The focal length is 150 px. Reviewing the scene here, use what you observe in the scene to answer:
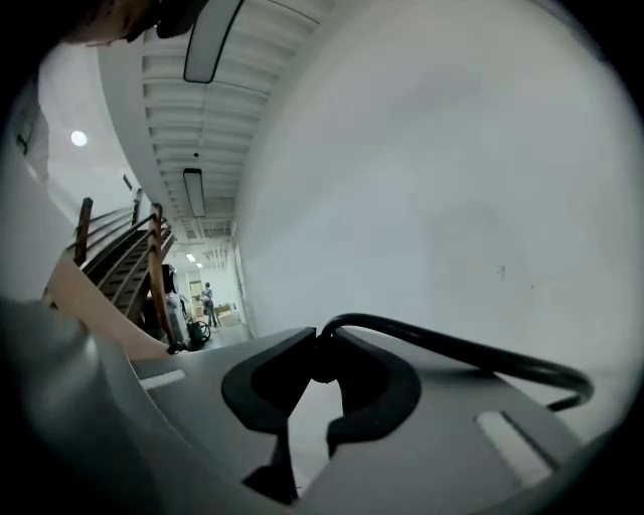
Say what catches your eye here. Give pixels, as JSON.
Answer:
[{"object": "thin black rubber cord", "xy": [452, 352]}]

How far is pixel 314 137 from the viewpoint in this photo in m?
0.535

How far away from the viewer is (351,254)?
453 millimetres

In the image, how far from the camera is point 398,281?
0.340m

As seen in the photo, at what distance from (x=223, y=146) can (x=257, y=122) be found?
52.8cm

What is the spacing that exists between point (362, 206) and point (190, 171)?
75.71 inches

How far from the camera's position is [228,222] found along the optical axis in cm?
344.1

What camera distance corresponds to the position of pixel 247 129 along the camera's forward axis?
1.293 m

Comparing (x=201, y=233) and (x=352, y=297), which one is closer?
(x=352, y=297)

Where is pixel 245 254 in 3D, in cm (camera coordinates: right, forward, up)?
(-111.2, 202.2, -0.9)

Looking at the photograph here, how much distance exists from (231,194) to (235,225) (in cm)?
61.4

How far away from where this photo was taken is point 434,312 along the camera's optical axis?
274mm

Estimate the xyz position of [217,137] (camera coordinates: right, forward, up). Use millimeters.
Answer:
(-1181, 1245, 1314)

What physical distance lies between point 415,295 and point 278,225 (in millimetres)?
813

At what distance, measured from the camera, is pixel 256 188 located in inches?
50.79

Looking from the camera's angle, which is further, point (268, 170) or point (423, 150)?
point (268, 170)

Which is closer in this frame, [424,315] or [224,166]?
[424,315]

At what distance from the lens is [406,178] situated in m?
0.297
